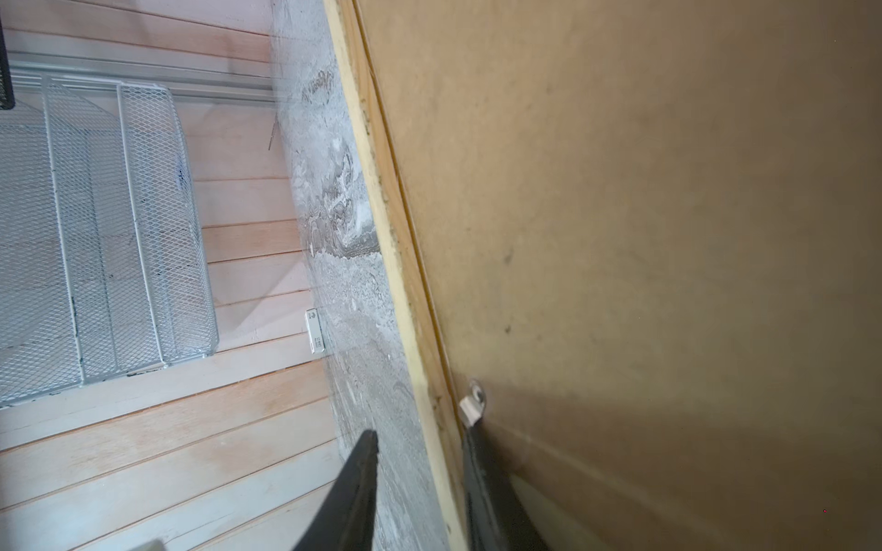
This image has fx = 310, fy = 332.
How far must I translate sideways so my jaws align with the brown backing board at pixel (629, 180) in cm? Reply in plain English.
Maybe 3 centimeters to the right.
